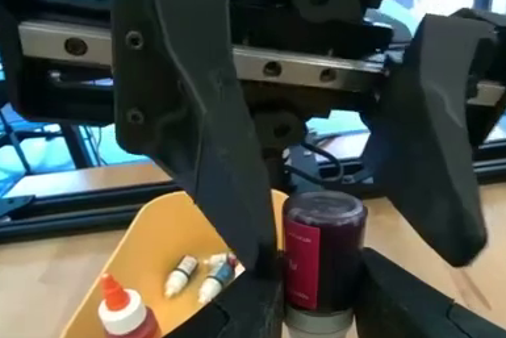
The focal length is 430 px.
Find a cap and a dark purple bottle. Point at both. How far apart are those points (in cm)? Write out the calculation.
Cap: at (318, 330), depth ≈ 9.1 cm
Dark purple bottle: at (323, 212), depth ≈ 8.7 cm
Difference across the image ≈ 2.6 cm
Depth difference = 9.1 − 8.7 = 0.4 cm
Distance = √(difference across the image² + depth difference²) = √(2.6² + 0.4²) = 2.6 cm
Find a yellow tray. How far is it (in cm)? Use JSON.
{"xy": [171, 232], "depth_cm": 43.2}
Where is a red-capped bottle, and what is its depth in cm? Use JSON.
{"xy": [128, 317], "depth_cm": 26.9}
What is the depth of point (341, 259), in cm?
8.7
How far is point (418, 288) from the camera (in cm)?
8.0
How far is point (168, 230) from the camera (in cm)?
43.0
